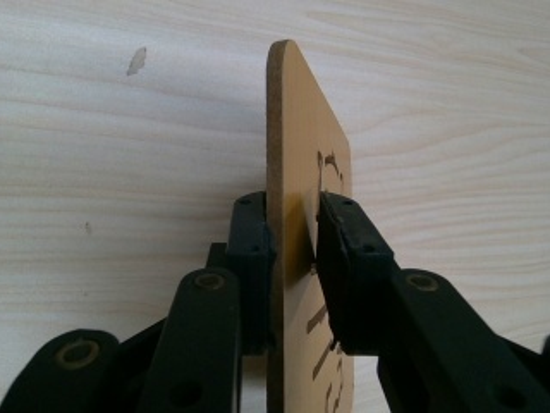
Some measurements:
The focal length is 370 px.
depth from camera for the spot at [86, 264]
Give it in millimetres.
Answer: Close to 161mm.
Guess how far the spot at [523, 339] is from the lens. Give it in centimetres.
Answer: About 26.9cm.
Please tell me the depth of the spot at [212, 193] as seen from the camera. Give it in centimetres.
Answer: About 18.6cm.
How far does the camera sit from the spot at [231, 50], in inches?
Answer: Roughly 7.7in.
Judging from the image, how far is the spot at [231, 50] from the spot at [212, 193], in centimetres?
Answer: approx 7.6cm
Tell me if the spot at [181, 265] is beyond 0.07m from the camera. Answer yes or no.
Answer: Yes
